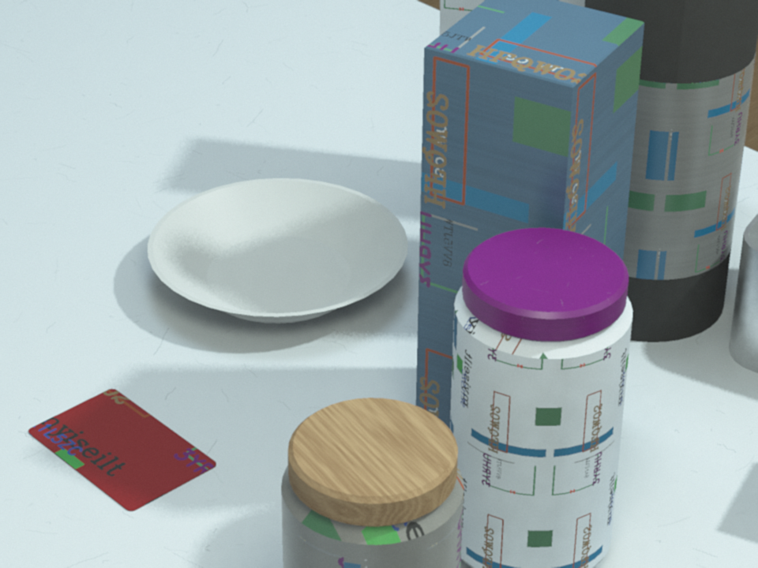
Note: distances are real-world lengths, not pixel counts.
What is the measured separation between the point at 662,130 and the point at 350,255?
21.2 cm

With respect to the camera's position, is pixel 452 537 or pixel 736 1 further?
pixel 736 1

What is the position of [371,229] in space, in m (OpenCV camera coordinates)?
(-0.004, -0.031, 1.125)

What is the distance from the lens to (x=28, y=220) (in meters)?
1.161

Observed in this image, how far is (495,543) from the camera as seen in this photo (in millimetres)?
884

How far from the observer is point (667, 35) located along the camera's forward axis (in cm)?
96.4

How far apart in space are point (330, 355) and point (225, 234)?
12.4cm

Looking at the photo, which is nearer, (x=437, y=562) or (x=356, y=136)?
(x=437, y=562)

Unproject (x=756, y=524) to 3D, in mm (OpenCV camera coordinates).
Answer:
(178, 113, 937)

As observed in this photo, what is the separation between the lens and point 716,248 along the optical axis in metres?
1.044

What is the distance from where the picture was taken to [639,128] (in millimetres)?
994

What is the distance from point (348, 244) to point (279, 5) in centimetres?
33.5

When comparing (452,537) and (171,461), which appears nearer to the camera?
(452,537)

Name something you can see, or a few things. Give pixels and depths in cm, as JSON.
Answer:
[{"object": "plate", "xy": [277, 248], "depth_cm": 113.0}]

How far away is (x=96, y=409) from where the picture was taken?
1007 millimetres

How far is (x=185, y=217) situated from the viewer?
112.7cm

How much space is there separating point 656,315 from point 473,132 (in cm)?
22.1

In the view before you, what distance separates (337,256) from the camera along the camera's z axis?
3.685ft
